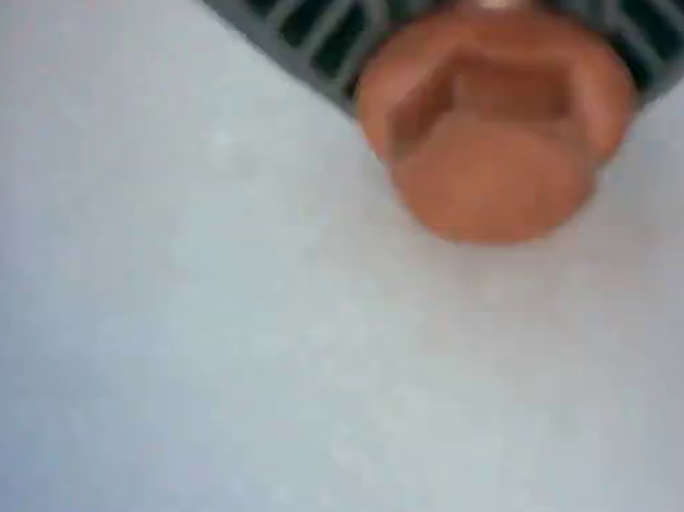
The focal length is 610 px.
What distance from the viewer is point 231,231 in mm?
132

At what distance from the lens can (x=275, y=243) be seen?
134 millimetres

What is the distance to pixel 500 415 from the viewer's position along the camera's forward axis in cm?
15.8

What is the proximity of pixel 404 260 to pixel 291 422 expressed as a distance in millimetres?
56

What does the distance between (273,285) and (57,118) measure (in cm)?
5.6

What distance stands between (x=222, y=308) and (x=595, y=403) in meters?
0.097

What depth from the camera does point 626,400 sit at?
15.5 cm

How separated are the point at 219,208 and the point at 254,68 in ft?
0.099

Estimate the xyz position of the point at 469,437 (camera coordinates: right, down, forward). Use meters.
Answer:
(0.034, 0.048, 0.162)

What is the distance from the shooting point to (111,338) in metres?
0.146

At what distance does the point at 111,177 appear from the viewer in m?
0.127

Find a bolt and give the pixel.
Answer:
(491, 135)

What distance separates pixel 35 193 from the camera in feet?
0.424

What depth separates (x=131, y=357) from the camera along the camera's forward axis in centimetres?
14.9

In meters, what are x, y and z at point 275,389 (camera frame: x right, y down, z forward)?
(-0.017, 0.034, 0.153)
